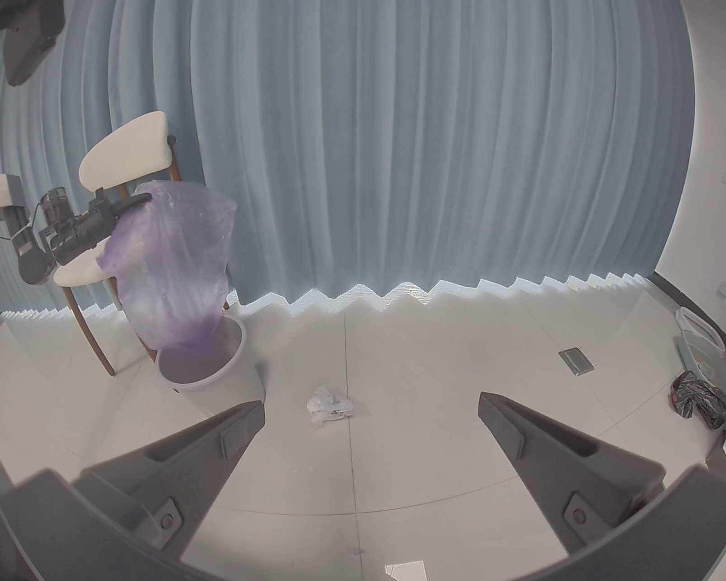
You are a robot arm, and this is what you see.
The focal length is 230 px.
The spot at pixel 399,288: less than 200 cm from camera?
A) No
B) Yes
B)

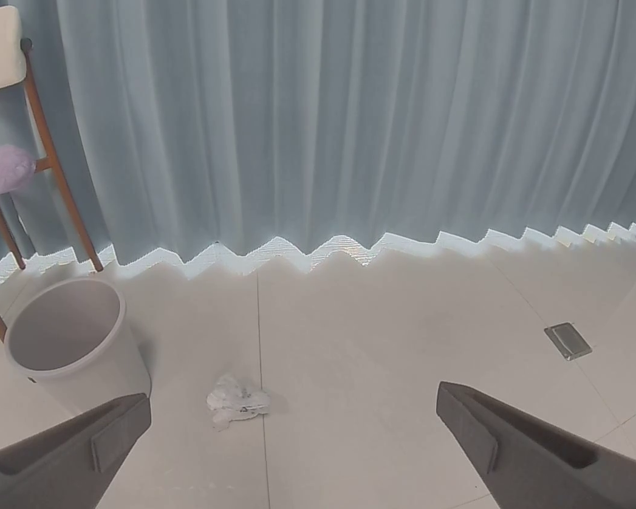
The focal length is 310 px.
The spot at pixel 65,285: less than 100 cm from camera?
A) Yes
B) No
A)

